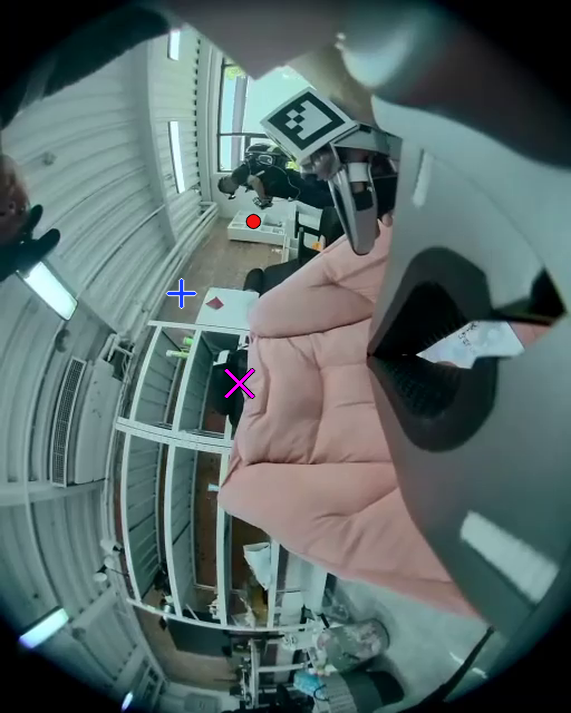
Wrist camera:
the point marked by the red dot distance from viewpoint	10.1 ft
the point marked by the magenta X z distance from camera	3.6 ft
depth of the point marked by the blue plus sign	8.0 ft
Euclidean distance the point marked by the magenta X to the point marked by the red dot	12.1 ft
